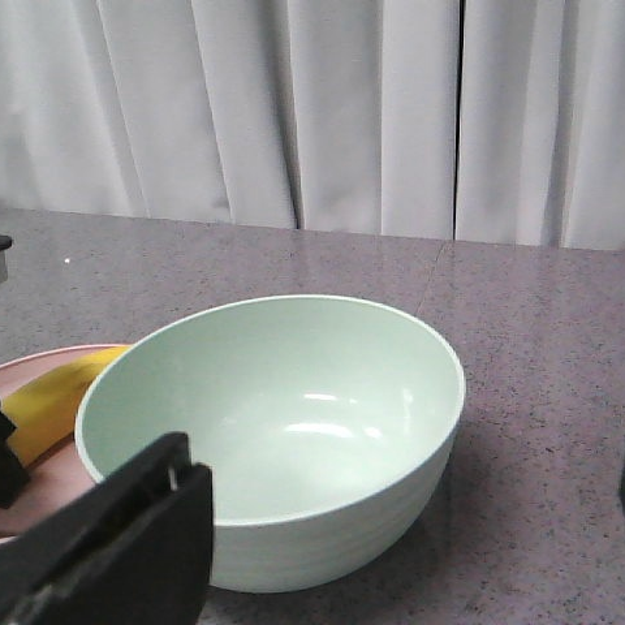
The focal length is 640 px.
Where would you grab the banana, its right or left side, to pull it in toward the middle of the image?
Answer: right
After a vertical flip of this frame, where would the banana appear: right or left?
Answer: left
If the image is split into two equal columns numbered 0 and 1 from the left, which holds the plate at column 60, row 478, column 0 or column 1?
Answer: column 0
